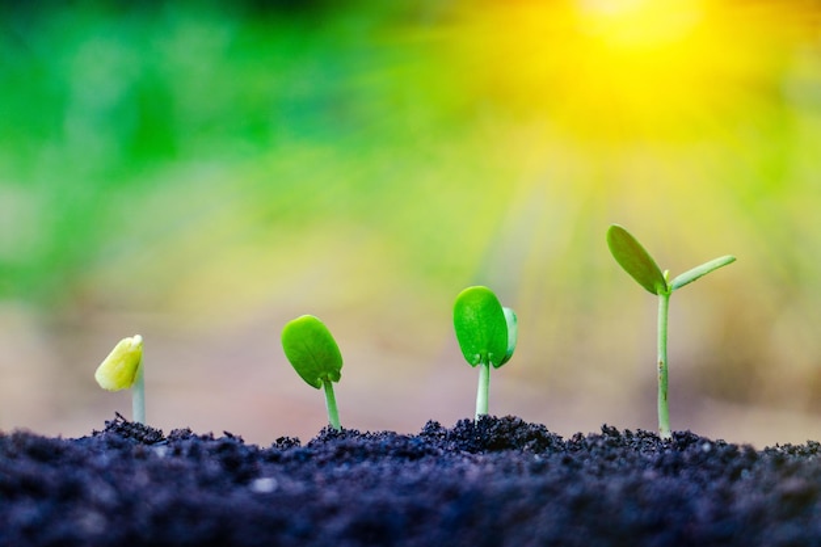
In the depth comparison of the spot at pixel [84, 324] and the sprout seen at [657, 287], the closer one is the sprout seen at [657, 287].
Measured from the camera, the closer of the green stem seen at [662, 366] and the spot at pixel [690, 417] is the green stem seen at [662, 366].
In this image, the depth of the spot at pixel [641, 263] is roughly 27.1 cm.
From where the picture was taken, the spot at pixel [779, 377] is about 36.5 cm away.
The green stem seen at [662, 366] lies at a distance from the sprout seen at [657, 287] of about 1.9 cm.
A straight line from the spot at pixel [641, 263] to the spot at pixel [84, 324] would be 18.8 cm long.
